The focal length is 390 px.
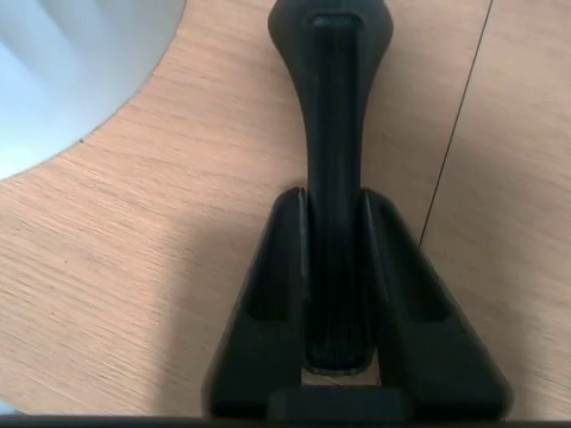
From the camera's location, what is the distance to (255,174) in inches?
5.90

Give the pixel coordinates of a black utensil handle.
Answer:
(330, 142)

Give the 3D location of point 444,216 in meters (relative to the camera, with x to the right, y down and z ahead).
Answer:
(0.061, 0.001, 0.146)

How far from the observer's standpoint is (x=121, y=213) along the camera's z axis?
149 mm

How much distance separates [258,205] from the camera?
0.148 m

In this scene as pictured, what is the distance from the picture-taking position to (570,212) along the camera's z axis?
14.5cm

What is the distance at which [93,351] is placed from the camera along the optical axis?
0.437ft

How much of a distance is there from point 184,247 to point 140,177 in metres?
0.033

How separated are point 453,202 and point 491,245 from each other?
0.021 meters

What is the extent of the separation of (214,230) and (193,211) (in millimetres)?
11

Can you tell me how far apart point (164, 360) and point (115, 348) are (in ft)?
0.057

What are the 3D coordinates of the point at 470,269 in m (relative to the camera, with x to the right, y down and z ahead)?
(0.068, 0.020, 0.139)

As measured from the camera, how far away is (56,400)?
0.132 metres

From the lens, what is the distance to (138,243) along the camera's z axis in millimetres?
145

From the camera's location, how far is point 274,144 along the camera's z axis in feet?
0.493
